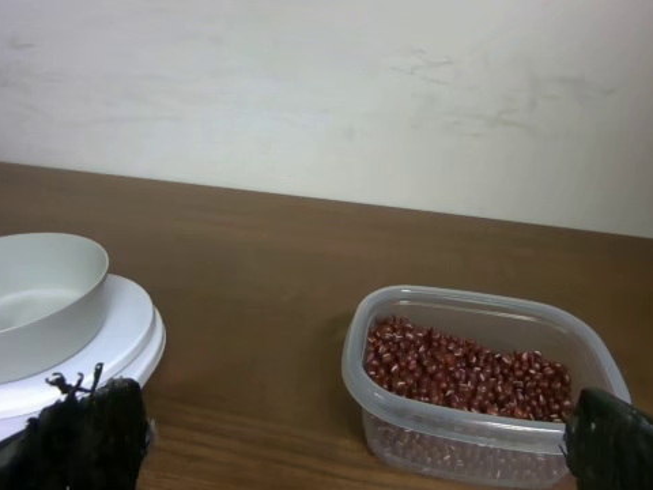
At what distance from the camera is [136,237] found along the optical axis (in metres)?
0.523

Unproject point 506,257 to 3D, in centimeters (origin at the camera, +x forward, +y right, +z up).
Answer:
(50.4, 21.3, -1.5)

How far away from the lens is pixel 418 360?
278mm

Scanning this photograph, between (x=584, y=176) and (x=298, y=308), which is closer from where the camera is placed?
(x=298, y=308)

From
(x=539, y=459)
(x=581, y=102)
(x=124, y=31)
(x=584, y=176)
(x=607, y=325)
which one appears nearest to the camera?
(x=539, y=459)

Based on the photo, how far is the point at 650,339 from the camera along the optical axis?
378 millimetres

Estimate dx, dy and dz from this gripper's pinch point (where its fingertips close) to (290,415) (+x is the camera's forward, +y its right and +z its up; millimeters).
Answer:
(212, -32, -83)

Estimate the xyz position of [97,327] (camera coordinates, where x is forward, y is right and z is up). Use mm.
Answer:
(315, -156, -56)

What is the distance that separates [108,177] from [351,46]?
0.410m

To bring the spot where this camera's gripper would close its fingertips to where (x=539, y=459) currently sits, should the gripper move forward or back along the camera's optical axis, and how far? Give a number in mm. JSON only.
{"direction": "forward", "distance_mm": 131}

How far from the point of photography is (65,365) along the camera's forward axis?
0.292 m

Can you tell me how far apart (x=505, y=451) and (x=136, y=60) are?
24.38 inches

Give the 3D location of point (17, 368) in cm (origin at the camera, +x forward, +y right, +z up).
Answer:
(27.0, -17.9, -7.1)

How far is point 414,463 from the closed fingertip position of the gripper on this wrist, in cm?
19.4

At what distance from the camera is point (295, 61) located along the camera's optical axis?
0.553m

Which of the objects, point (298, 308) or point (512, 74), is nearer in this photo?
point (298, 308)

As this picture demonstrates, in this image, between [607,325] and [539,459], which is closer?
[539,459]

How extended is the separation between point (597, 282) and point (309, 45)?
1.426 ft

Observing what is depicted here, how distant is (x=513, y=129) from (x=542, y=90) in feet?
0.179

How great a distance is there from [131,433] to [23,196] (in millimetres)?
639

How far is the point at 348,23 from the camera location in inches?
20.39

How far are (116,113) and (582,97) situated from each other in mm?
615

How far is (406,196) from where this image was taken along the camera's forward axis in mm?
607

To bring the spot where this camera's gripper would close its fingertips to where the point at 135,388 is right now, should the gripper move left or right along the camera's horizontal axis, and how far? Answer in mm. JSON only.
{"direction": "left", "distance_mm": 47}

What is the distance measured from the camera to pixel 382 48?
20.50 inches

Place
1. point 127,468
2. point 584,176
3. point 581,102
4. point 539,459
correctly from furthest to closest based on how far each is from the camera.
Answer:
point 584,176 > point 581,102 > point 539,459 > point 127,468

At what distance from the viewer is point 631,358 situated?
0.357 m
